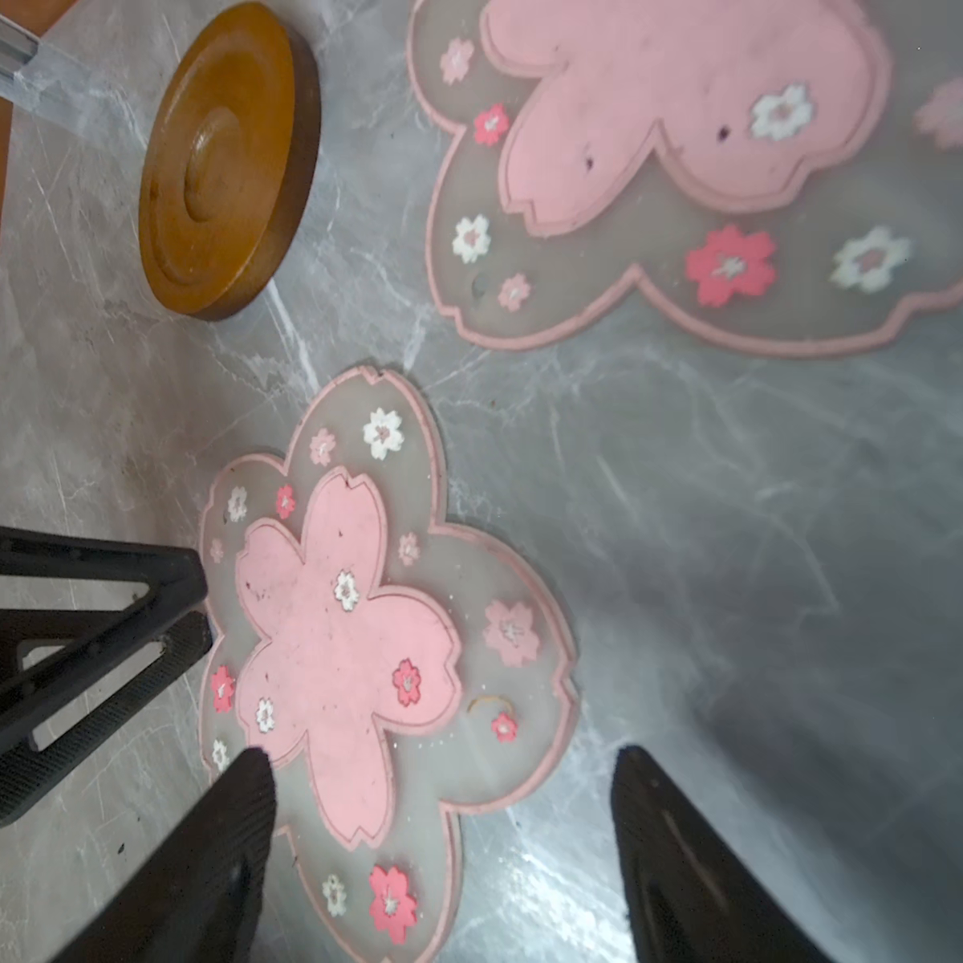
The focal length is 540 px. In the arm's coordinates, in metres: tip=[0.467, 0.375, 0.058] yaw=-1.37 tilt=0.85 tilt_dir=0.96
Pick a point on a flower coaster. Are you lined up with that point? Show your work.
Flower coaster: pixel (392, 656)
Going straight down, the gripper lands at: (537, 715)
Error right in the image ≈ -0.044 m
Error up in the image ≈ 0.007 m
Image right, in the arm's axes = (cos(yaw), sin(yaw)) = (cos(-1.37), sin(-1.37)) = (0.199, -0.980)
Image up, in the arm's axes = (-sin(yaw), cos(yaw)) = (0.980, 0.199)
Move = error right × image right + error up × image up = -0.044 × (0.199, -0.980) + 0.007 × (0.980, 0.199) = (-0.002, 0.045) m
Goal = tip + move = (0.467, 0.375) + (-0.002, 0.045) = (0.465, 0.420) m
Distance to move = √((-0.002)² + 0.045²) = 0.045 m
Lined up (within 0.02 m)? 0.045 ≥ 0.02, so no
